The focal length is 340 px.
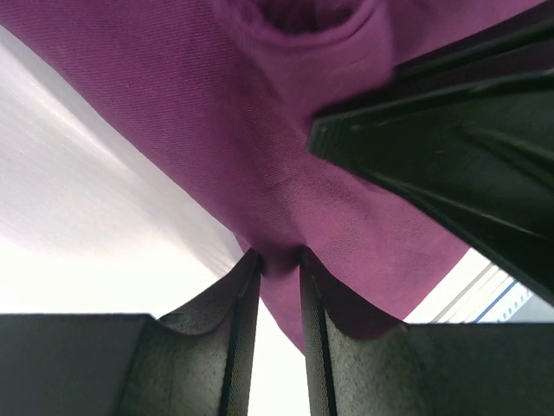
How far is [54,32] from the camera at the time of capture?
0.328 feet

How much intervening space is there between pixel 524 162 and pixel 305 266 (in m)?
0.077

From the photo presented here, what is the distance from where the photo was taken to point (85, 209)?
14.6 centimetres

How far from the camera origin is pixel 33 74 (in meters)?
0.117

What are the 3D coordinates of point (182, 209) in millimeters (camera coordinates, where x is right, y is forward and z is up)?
(-50, 166, 1)

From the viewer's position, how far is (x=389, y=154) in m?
0.079

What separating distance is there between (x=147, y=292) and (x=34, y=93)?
0.105 meters

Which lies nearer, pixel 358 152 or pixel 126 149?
pixel 358 152

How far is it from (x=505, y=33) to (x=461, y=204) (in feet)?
0.120

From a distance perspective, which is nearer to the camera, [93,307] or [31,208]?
[31,208]

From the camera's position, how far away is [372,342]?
0.042 metres

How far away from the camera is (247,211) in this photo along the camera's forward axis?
138 mm

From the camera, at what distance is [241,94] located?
0.376 ft

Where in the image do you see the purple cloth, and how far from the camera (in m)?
(251, 139), 0.124 m

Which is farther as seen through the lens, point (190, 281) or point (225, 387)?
point (190, 281)

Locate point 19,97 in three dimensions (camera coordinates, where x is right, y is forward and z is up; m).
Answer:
(-0.093, 0.118, 0.040)

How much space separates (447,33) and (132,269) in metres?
0.176

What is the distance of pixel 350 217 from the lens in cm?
15.3
